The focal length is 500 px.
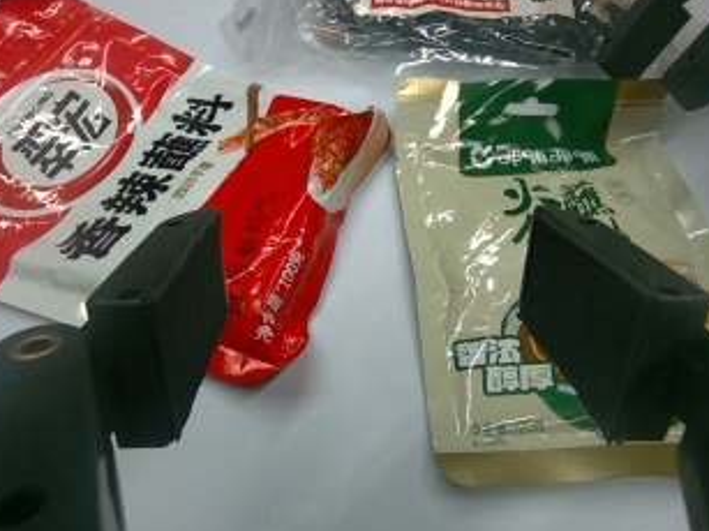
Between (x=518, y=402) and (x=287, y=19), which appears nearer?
(x=518, y=402)

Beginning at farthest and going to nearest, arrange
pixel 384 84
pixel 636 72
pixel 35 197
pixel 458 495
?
pixel 384 84
pixel 636 72
pixel 35 197
pixel 458 495

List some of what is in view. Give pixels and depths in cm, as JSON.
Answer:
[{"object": "red pouch", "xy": [51, 162], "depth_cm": 21.9}, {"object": "beige pouch", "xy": [499, 220], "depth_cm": 21.6}]

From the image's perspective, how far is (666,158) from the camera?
0.243m

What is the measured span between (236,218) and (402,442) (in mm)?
102

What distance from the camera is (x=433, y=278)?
200 millimetres

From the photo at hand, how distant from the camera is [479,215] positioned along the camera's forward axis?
0.219 metres

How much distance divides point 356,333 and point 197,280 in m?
0.101

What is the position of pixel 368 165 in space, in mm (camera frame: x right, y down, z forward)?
(6, -45, 225)

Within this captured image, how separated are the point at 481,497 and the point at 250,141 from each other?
171mm

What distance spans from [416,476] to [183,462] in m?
0.073

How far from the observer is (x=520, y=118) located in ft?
0.798

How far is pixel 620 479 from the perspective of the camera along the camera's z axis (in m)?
0.159

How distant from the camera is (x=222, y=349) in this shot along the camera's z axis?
6.73 inches

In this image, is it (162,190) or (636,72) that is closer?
(162,190)

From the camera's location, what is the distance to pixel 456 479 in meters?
0.153

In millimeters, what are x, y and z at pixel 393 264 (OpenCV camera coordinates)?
(16, 0, 204)

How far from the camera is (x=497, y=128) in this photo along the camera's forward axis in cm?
24.2
